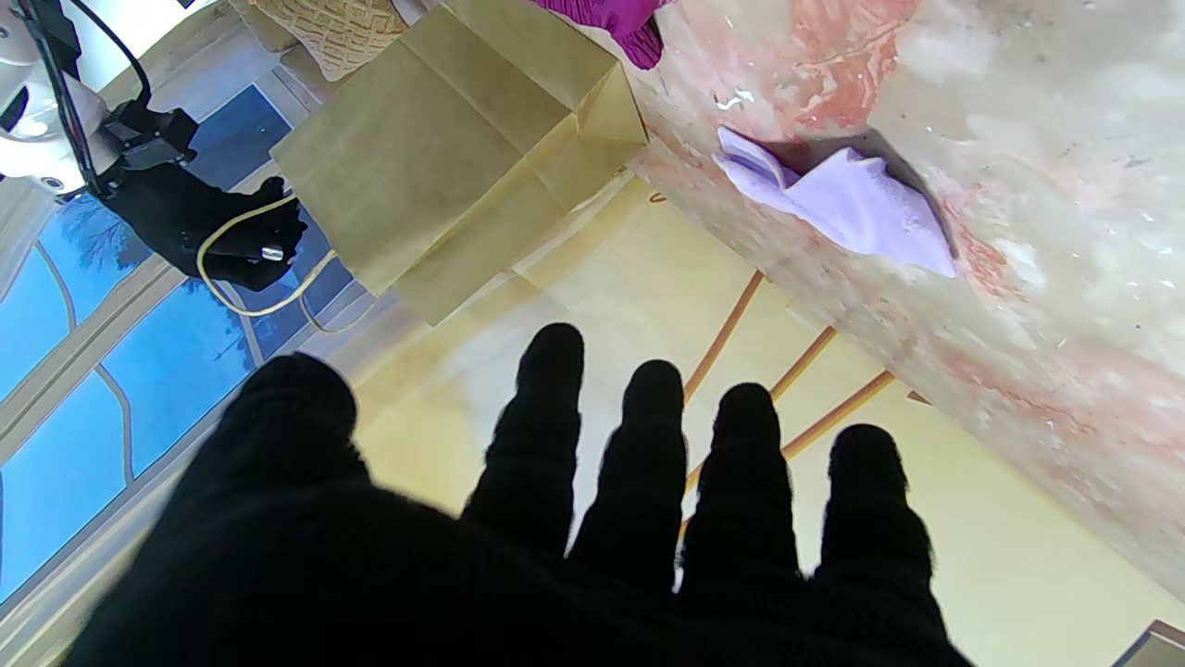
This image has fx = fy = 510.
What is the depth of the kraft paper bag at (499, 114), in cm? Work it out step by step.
True span ≈ 26.7 cm
Edges: (336, 250), (589, 40)
Span in pixels = √((589 - 336)² + (250 - 40)²) = 329 px
Distance = focal length · true span / span in pixels = 510 · 26.7 / 329 = 41.4 cm
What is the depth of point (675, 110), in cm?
39.1
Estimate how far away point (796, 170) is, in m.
0.31
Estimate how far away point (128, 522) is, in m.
0.55
